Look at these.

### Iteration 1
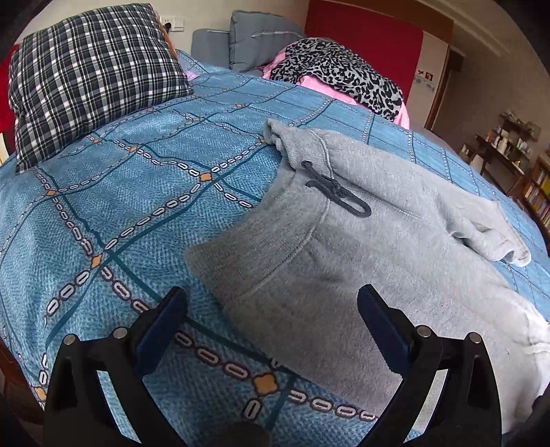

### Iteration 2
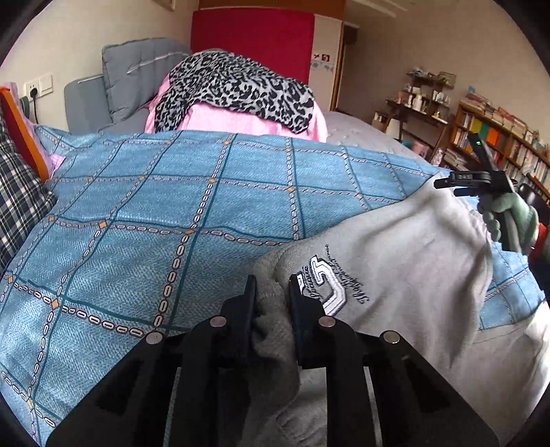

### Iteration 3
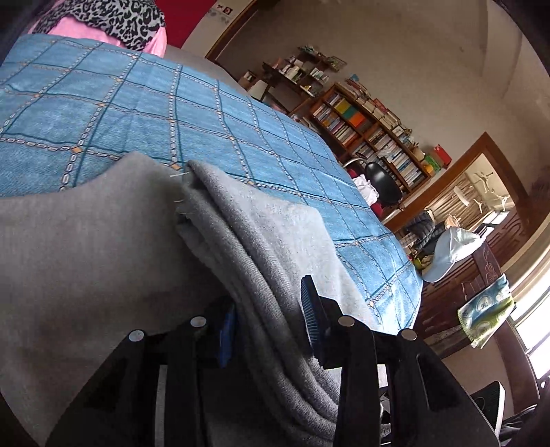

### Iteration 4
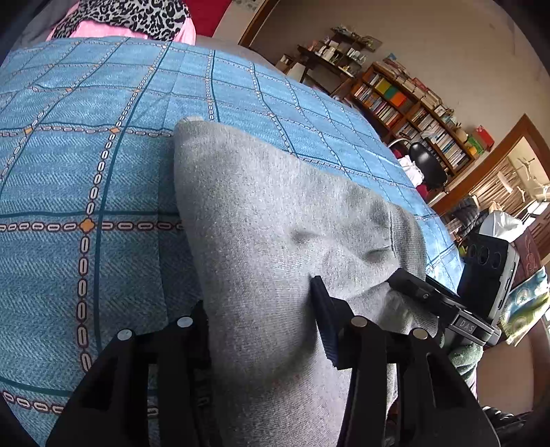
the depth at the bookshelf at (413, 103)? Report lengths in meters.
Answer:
1.625 meters
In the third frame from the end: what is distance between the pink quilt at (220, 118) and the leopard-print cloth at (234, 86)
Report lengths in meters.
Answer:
0.149 meters
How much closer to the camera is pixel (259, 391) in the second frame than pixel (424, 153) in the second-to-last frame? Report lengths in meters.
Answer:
1.608 meters
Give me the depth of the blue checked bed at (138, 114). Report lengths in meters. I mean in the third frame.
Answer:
0.245 meters
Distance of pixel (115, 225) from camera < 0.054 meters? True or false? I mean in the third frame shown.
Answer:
False
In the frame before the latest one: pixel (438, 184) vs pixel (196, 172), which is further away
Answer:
Pixel (438, 184)
